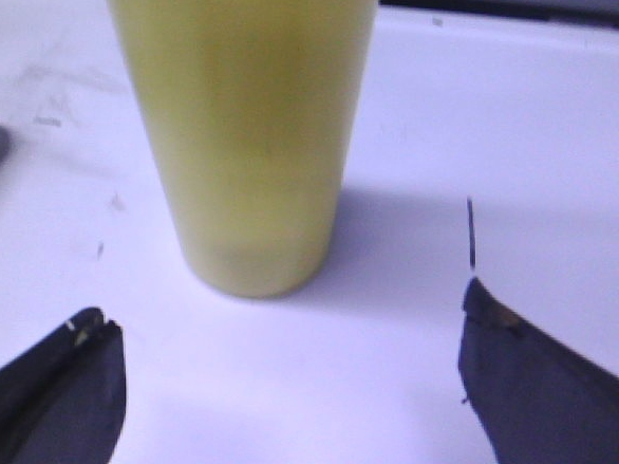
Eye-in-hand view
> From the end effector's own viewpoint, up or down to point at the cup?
Up
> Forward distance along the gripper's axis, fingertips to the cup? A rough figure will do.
0.01 m
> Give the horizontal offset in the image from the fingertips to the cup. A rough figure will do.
Left by 0.01 m
